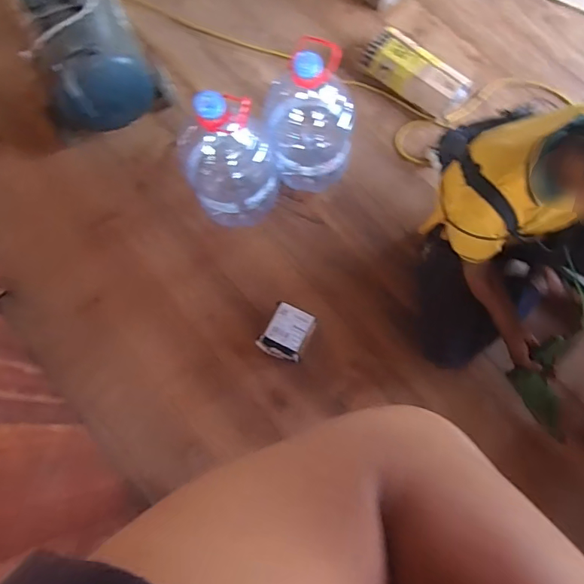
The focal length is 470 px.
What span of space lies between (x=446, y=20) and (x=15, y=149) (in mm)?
1579

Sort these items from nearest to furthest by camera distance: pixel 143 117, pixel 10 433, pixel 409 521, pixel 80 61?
pixel 409 521 → pixel 10 433 → pixel 80 61 → pixel 143 117

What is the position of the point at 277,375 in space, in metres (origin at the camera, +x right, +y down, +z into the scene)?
(-0.036, 0.253, 1.435)

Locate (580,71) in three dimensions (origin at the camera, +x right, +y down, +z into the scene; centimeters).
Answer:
(105.9, -80.2, 162.5)

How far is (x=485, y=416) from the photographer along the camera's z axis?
123.0cm

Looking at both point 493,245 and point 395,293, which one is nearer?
point 493,245

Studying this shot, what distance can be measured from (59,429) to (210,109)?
2.695ft

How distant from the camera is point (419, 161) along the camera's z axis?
4.897 feet

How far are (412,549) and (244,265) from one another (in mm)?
1349

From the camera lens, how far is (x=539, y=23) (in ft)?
5.29

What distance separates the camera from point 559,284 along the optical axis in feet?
4.18

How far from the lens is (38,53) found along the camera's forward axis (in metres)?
1.33

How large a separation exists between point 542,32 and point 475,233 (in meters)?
1.14

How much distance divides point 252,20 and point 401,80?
646 millimetres

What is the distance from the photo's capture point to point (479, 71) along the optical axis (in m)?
1.67

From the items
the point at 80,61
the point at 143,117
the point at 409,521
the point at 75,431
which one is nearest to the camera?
the point at 409,521

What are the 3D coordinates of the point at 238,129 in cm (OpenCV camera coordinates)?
(-12.1, -38.7, 112.5)

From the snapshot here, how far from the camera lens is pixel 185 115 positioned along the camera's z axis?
1623 millimetres

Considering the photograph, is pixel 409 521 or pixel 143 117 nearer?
pixel 409 521

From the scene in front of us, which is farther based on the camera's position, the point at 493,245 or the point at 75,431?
the point at 75,431

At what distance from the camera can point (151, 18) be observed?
176.7 cm

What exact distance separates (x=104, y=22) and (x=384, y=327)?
124.0 centimetres

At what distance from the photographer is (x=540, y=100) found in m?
1.57
